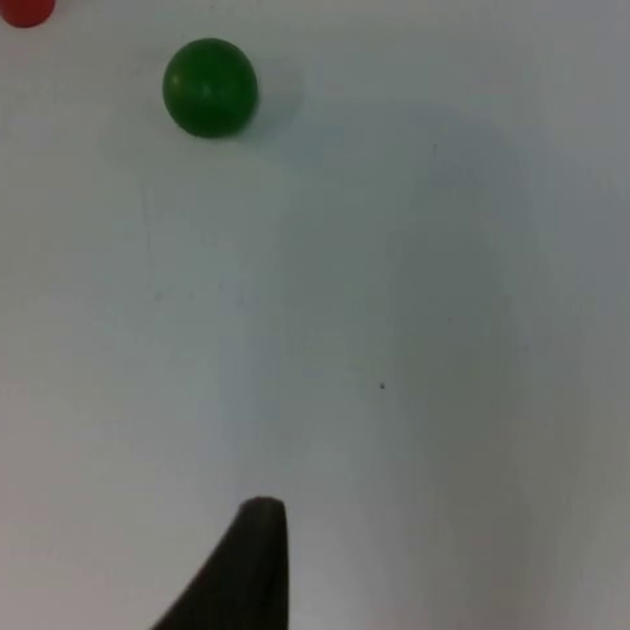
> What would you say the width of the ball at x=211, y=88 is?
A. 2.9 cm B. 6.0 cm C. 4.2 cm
C
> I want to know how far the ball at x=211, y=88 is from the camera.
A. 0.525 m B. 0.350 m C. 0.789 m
B
